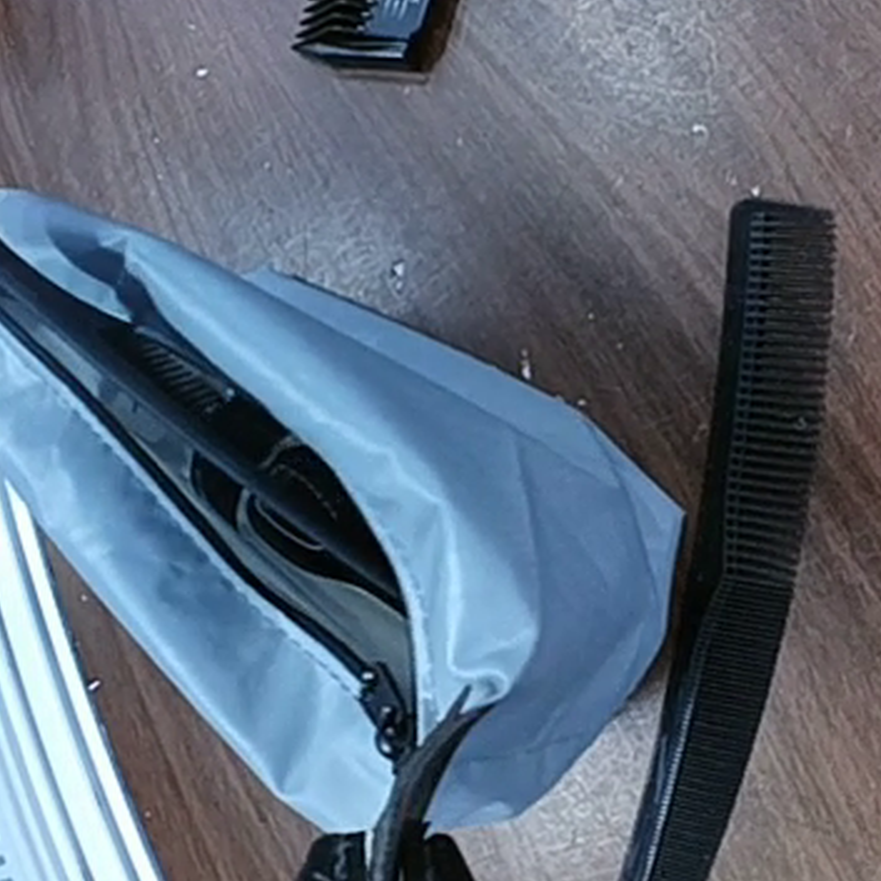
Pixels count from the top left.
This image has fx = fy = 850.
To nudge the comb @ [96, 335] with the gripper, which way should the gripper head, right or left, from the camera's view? left
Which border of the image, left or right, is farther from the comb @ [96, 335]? right
